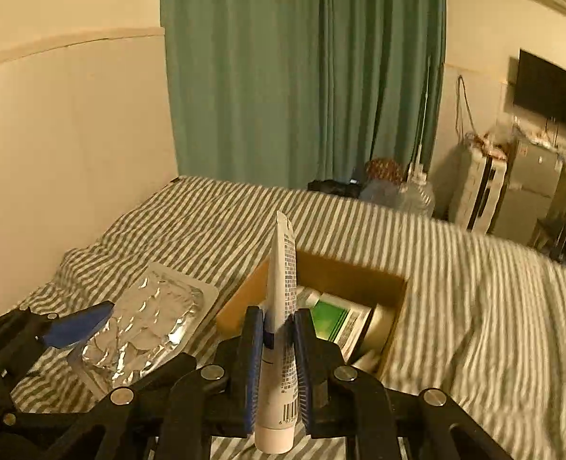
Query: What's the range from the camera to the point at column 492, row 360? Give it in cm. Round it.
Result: 35 cm
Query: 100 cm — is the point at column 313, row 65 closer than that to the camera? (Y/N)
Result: N
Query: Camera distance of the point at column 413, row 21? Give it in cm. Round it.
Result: 162 cm
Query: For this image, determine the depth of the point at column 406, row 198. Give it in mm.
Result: 1612 mm
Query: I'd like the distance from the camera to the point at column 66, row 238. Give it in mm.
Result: 560 mm
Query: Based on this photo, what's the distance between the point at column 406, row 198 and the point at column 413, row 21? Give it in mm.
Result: 1385 mm
